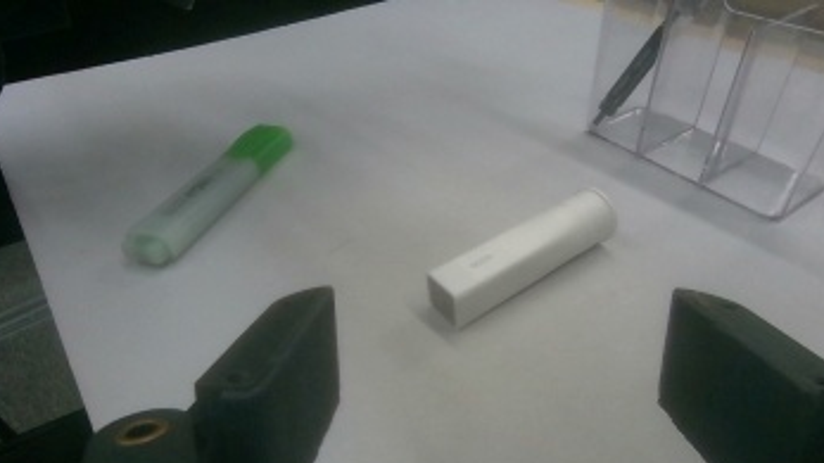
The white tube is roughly 0.025 m across.
